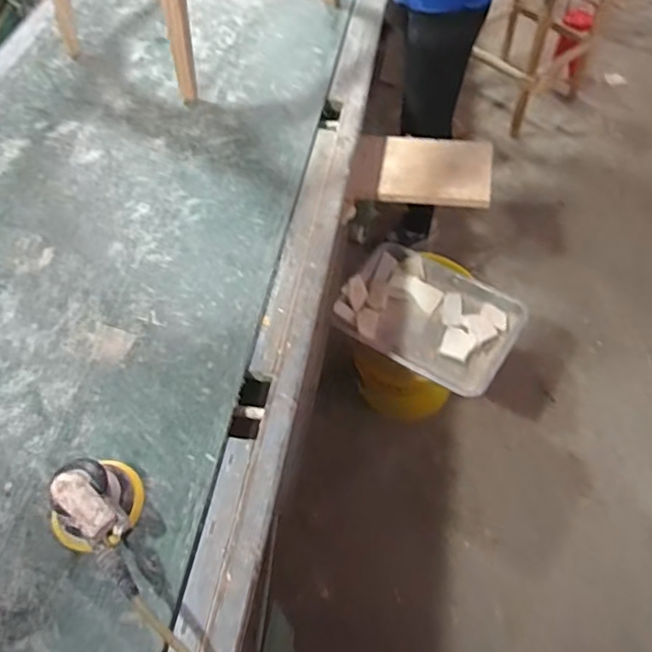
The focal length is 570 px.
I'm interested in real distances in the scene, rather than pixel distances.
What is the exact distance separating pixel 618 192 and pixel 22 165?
1964 mm

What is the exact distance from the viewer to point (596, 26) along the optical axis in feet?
7.333

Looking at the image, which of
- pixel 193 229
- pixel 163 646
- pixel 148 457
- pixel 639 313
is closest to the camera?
pixel 163 646

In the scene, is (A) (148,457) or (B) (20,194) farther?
(B) (20,194)

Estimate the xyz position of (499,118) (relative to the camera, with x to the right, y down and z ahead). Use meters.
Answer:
(0.751, -0.898, 2.453)

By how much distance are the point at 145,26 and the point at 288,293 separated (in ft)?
3.289

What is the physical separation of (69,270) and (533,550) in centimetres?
130.4

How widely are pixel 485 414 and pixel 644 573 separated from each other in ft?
1.875

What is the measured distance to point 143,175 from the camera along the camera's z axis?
1.169 metres

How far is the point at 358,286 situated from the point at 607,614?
1057 mm

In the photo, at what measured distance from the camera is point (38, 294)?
3.312 ft

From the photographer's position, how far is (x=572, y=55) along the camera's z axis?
7.566ft

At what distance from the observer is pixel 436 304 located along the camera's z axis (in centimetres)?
137.5

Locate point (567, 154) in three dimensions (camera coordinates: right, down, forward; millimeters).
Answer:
(964, -682, 2260)

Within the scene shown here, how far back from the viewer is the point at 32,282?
40.46 inches

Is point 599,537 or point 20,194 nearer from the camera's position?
point 20,194

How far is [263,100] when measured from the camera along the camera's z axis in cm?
131.7

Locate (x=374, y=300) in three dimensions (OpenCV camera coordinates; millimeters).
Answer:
(119, -62, 1397)

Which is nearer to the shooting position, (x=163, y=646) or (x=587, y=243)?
(x=163, y=646)

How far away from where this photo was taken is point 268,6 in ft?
5.066

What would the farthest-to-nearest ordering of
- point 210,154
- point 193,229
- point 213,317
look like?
point 210,154
point 193,229
point 213,317

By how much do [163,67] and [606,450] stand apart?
1.526 metres

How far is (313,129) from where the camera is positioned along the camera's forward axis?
124.0 cm
